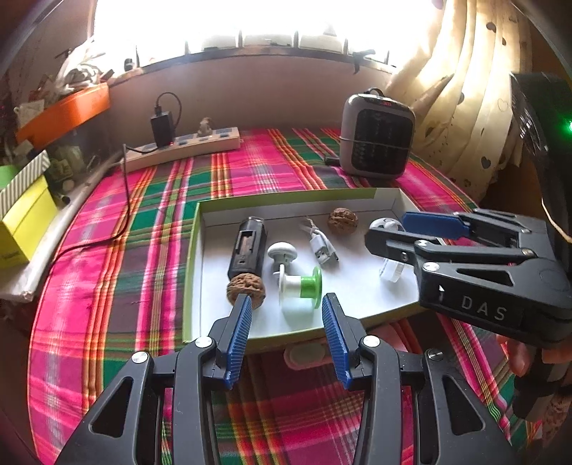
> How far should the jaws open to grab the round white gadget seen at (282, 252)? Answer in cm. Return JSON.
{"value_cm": 2.1}
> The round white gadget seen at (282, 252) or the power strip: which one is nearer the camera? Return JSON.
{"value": "round white gadget"}
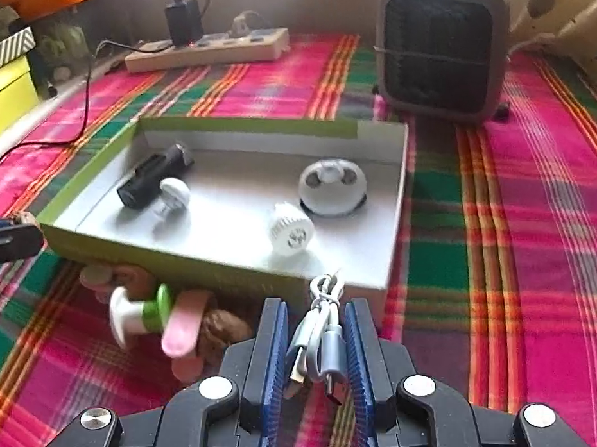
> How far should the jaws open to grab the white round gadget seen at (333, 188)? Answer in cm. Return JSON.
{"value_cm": 4.5}
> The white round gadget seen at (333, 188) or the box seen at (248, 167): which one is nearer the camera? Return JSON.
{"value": "white round gadget"}
